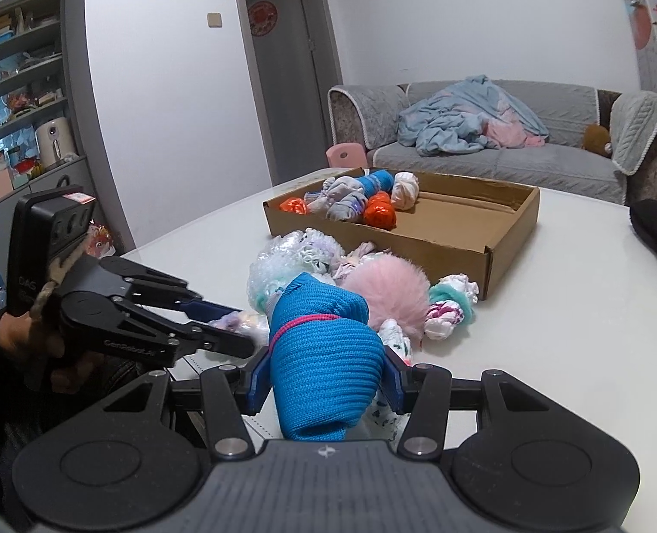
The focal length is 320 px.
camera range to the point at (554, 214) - 39.7 cm
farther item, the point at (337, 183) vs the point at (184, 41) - the point at (184, 41)
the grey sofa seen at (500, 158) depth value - 114.5 cm
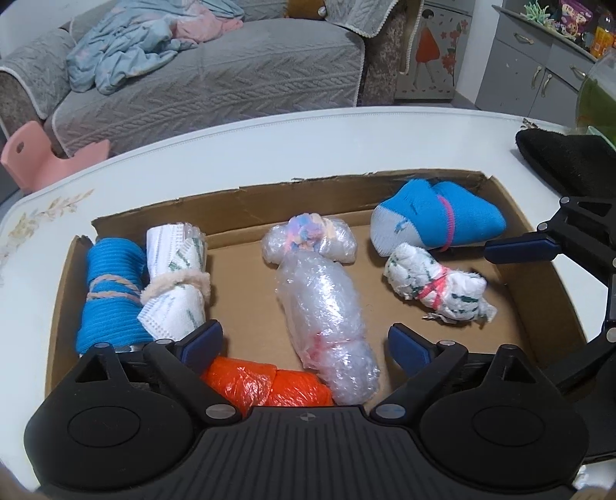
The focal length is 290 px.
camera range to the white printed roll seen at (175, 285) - 15.2 cm
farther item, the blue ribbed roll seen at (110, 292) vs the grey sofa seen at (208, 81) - the grey sofa
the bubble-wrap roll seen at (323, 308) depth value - 14.9 cm
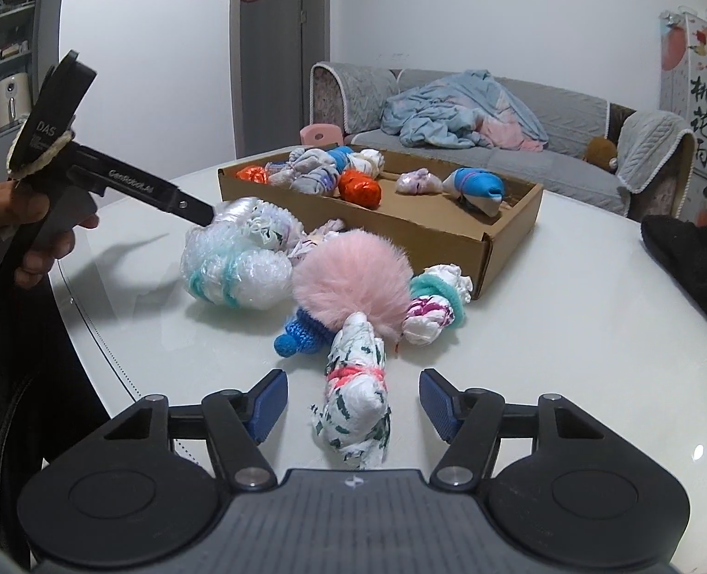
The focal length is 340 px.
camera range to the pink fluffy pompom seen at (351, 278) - 16.8 cm
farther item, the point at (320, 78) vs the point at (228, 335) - the point at (320, 78)
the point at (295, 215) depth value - 31.6 cm
